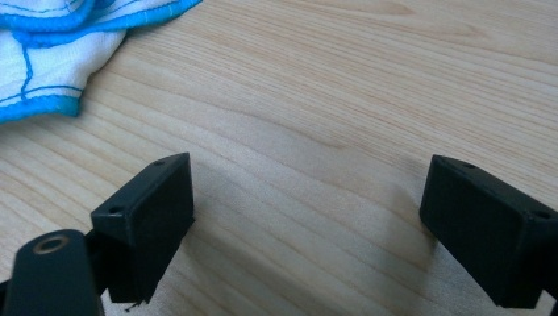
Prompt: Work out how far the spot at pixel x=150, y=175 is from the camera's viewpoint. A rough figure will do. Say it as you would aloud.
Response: Seven centimetres

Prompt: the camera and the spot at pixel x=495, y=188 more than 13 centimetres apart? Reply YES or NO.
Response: NO

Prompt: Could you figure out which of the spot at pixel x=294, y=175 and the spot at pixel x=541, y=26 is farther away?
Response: The spot at pixel x=541, y=26

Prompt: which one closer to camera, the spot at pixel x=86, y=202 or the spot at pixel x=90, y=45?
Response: The spot at pixel x=86, y=202

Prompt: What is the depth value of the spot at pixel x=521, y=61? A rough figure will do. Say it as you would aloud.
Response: Thirteen centimetres

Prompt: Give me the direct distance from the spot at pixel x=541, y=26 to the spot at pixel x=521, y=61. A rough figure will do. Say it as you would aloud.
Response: Three centimetres

